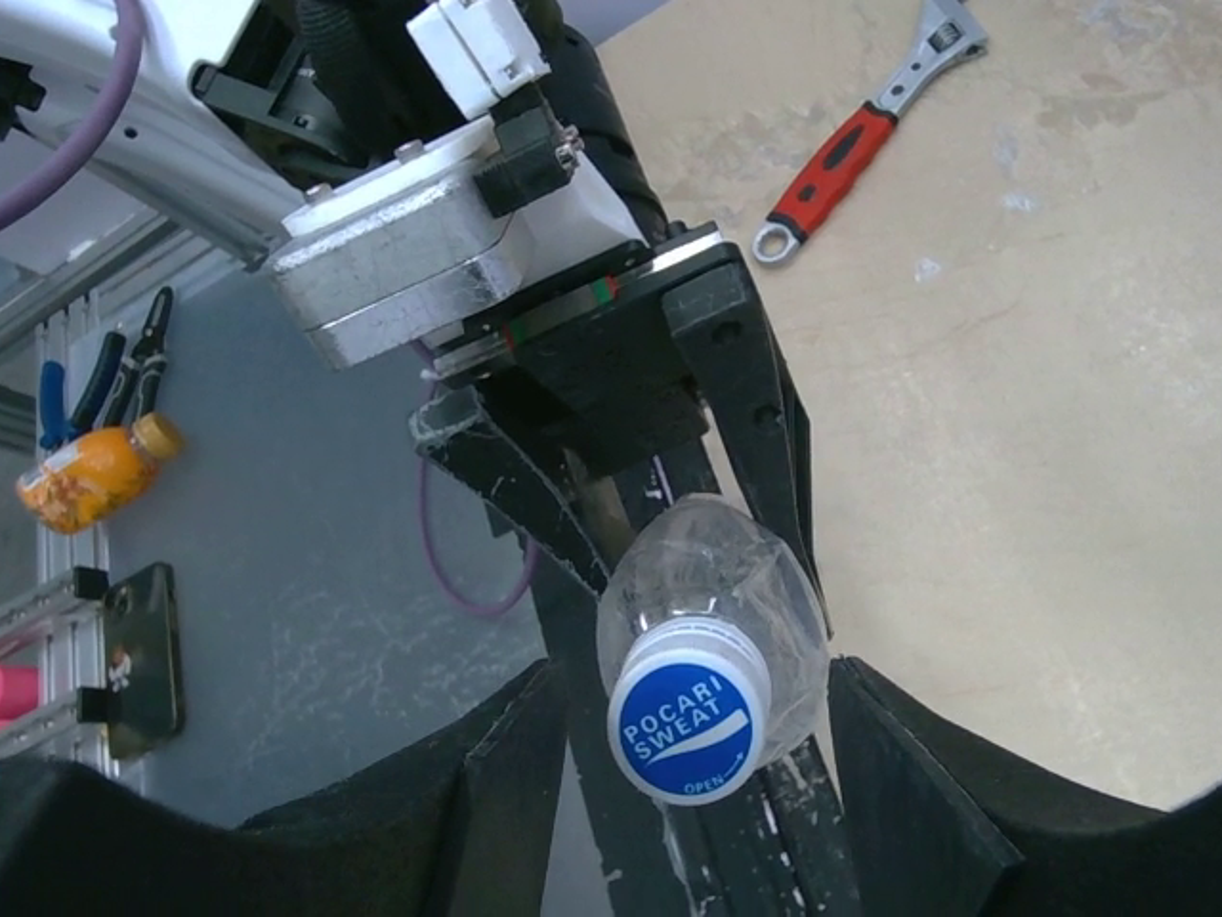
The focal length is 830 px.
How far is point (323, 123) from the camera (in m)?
0.270
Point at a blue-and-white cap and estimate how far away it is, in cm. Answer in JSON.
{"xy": [688, 715], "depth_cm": 14.0}
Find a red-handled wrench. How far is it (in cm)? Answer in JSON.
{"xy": [930, 58], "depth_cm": 56.8}
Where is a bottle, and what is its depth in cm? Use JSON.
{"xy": [92, 476], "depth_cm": 69.3}
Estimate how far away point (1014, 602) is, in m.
0.464
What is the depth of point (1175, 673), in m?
0.427
